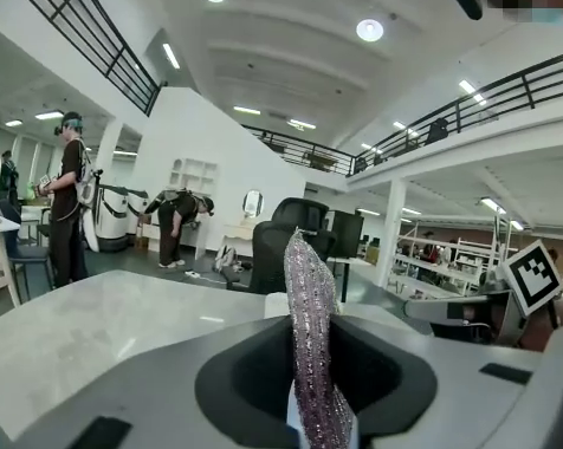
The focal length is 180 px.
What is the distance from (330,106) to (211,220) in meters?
4.955

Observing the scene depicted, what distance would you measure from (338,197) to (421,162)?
9.930 ft

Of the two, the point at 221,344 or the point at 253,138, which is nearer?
the point at 221,344

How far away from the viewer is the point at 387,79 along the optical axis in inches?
127.02

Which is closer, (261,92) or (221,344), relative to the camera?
(221,344)

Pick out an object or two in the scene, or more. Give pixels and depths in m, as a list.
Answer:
- scrubber [316, 359]: 0.084 m

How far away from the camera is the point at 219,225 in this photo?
3.709m

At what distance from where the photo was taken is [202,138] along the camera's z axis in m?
3.582

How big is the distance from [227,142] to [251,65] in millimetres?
2770

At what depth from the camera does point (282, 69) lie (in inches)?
161.74

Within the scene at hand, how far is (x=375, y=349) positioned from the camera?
0.196ft

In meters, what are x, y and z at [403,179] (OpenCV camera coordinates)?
(2.376, -0.922, 2.953)

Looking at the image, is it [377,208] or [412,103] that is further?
[377,208]

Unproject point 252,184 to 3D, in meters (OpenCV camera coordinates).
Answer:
(-0.627, -0.845, 3.811)

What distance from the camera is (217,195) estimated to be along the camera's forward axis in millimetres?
3687

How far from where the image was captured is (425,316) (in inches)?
6.19

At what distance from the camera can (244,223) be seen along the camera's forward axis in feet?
12.493

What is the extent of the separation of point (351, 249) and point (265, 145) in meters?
3.086
